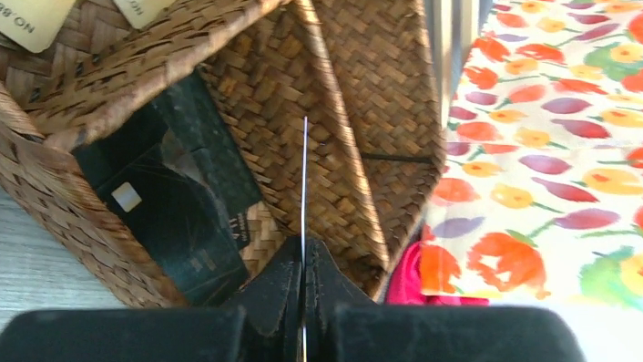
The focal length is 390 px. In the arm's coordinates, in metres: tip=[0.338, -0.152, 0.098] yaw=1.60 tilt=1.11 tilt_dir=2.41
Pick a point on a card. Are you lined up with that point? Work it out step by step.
Card: pixel (25, 7)
Spot straight below the gripper: (182, 223)
Offset right in the picture ≈ -0.058 m
Offset up in the picture ≈ 0.086 m
Picture right, in the arm's axes = (cos(yaw), sin(yaw)) = (cos(1.60), sin(1.60)) = (-0.029, 1.000)
Picture up, in the arm's axes = (-sin(yaw), cos(yaw)) = (-1.000, -0.029)
Move = offset right * picture right + offset up * picture up = -0.058 * (-0.029, 1.000) + 0.086 * (-1.000, -0.029) = (-0.084, -0.060) m
New position = tip + move = (0.338, -0.152) + (-0.084, -0.060) = (0.254, -0.212) m
Distance to move = sqrt((-0.084)^2 + (-0.060)^2) = 0.103 m
Lined up (within 0.02 m)? 0.103 >= 0.02, so no
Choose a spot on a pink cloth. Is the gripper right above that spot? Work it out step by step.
Pink cloth: pixel (403, 293)
Spot straight below the gripper: (182, 223)
Offset right in the picture ≈ 0.260 m
Offset up in the picture ≈ -0.122 m
Picture right, in the arm's axes = (cos(yaw), sin(yaw)) = (cos(1.60), sin(1.60)) = (-0.029, 1.000)
Picture up, in the arm's axes = (-sin(yaw), cos(yaw)) = (-1.000, -0.029)
Move = offset right * picture right + offset up * picture up = 0.260 * (-0.029, 1.000) + (-0.122) * (-1.000, -0.029) = (0.114, 0.264) m
New position = tip + move = (0.338, -0.152) + (0.114, 0.264) = (0.452, 0.112) m
Distance to move = sqrt(0.114^2 + 0.264^2) = 0.288 m
Lined up (within 0.02 m)? 0.288 >= 0.02, so no
